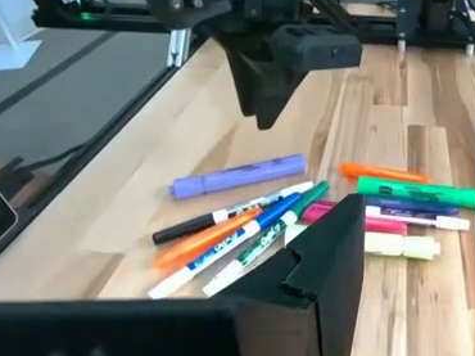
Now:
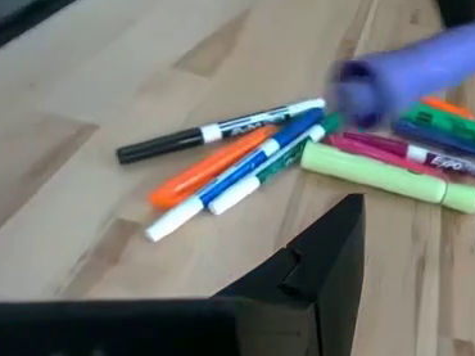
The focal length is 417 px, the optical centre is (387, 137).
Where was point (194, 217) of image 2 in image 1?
hidden
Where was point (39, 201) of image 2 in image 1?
hidden
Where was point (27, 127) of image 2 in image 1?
[73, 266]
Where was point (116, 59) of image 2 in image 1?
[134, 194]
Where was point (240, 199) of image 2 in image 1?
hidden
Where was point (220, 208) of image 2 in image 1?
hidden
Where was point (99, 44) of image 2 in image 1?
[120, 184]
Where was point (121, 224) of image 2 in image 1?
hidden
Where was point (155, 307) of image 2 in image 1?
on the gripper
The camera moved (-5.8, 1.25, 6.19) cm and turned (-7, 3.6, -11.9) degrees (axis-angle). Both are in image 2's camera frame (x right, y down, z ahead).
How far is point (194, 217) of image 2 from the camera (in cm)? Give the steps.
Match in image 1: hidden, so can't triangulate
Depth by eye ≈ 22.8 cm
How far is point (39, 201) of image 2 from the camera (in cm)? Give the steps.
Match in image 1: hidden, so can't triangulate
Depth by eye ≈ 21.3 cm
